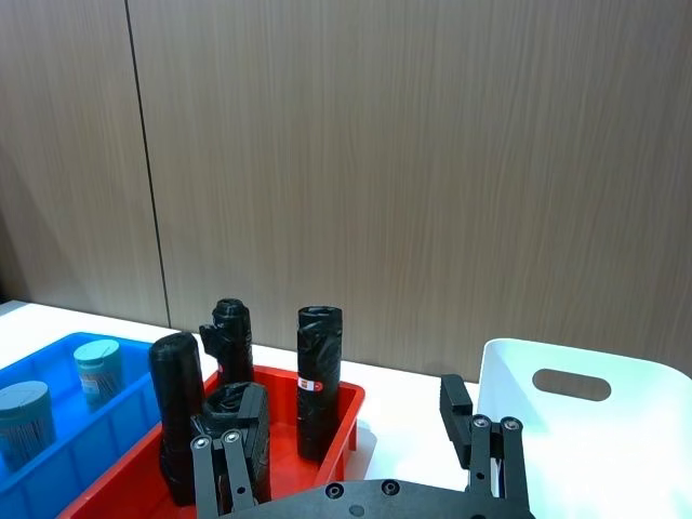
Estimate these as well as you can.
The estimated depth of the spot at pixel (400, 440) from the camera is forty-nine centimetres.
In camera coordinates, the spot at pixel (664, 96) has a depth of forty-four centimetres.
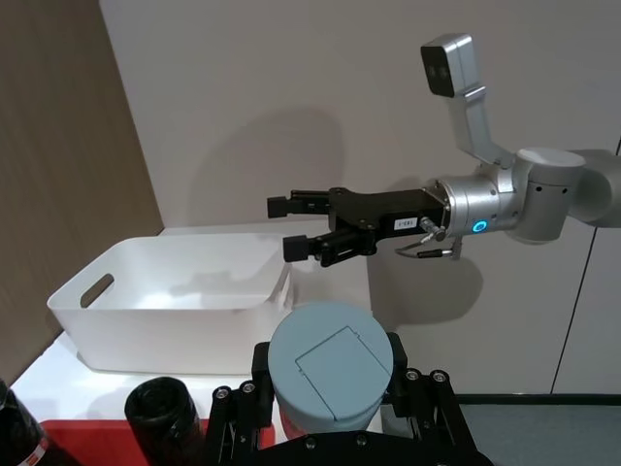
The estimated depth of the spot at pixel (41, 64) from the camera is fifty-nine centimetres.
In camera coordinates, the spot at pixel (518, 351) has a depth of one hundred eight centimetres.
